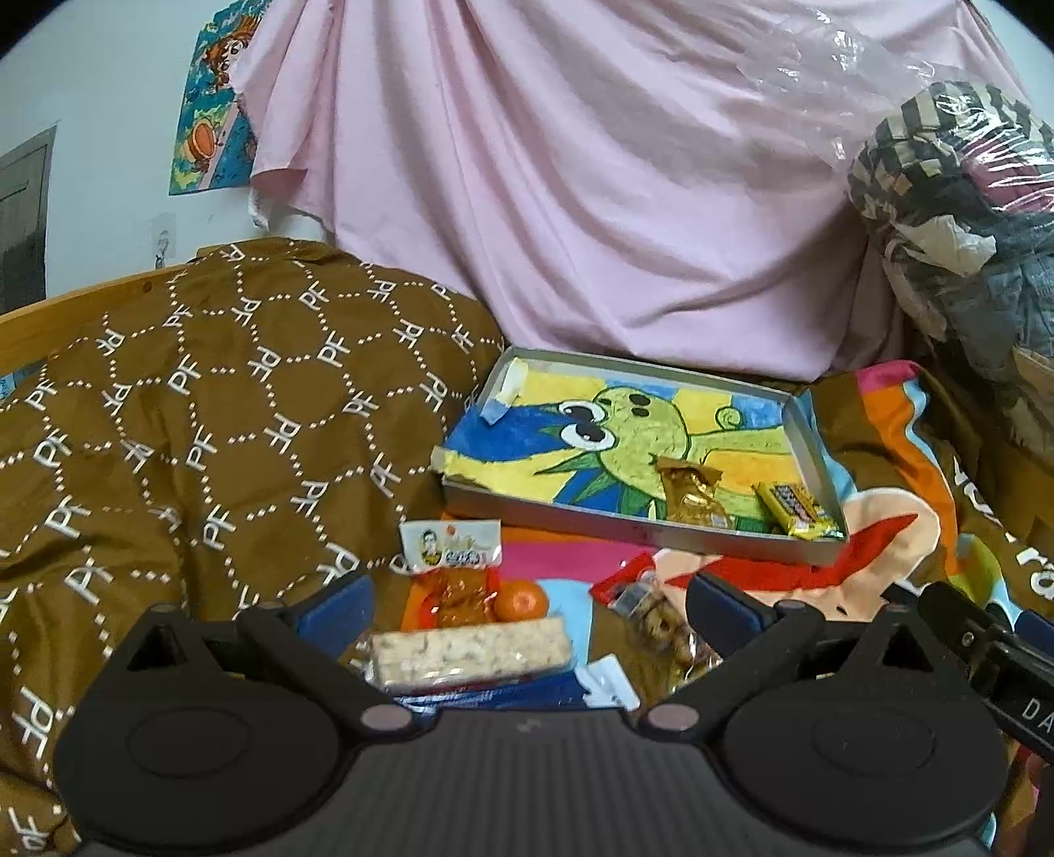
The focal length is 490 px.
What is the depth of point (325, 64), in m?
0.462
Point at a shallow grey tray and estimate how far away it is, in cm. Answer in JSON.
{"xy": [811, 436], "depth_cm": 46.4}
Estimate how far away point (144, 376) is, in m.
0.306
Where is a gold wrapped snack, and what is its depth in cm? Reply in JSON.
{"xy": [695, 498], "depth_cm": 41.2}
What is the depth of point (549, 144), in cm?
52.7
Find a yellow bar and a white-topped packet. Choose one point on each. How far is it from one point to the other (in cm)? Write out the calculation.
Yellow bar: at (794, 511), depth ≈ 37.7 cm
White-topped packet: at (450, 548), depth ≈ 35.3 cm
Gap in the image plane ≈ 28.7 cm
Depth gap = 37.7 − 35.3 = 2.4 cm
Total distance = √(gap in the image plane² + depth gap²) = √(28.7² + 2.4²) = 28.8 cm
